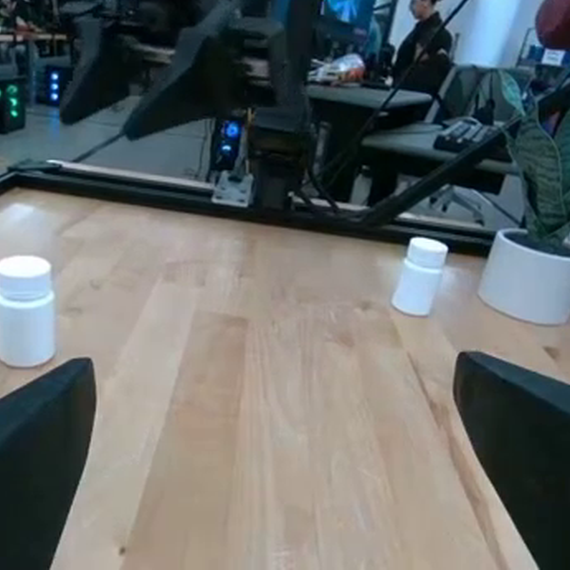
Which way should the wrist camera pan, right or left, to push the bottle at 25,308 out of the image soonest? Answer: right
If this image is rotated 90 degrees counterclockwise, would the white cap at 25,271 end up below or above the gripper? Answer: below
